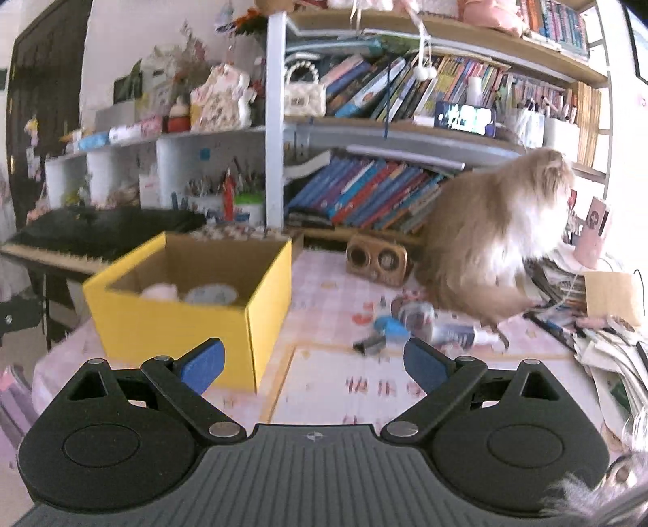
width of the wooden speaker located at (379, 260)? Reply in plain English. From the image, the width of the wooden speaker located at (379, 260) is estimated at 8.4 centimetres.
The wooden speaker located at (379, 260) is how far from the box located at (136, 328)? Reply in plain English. Between the box located at (136, 328) and the wooden speaker located at (379, 260), the distance is 44.3 centimetres.
